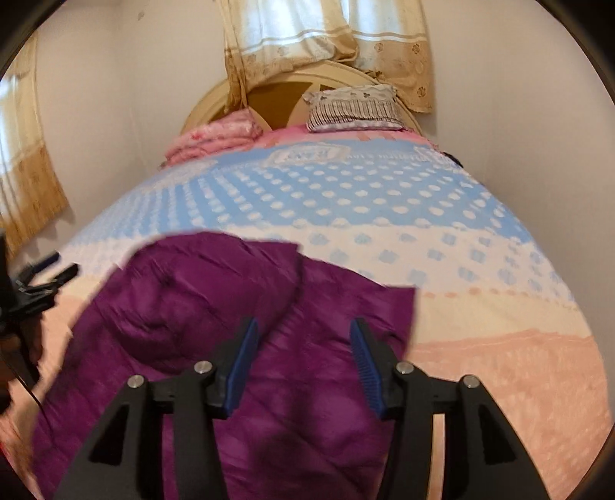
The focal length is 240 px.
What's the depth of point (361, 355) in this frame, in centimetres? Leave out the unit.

9.0

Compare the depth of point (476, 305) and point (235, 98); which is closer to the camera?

point (476, 305)

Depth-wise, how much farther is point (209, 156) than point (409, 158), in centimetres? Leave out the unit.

42.8

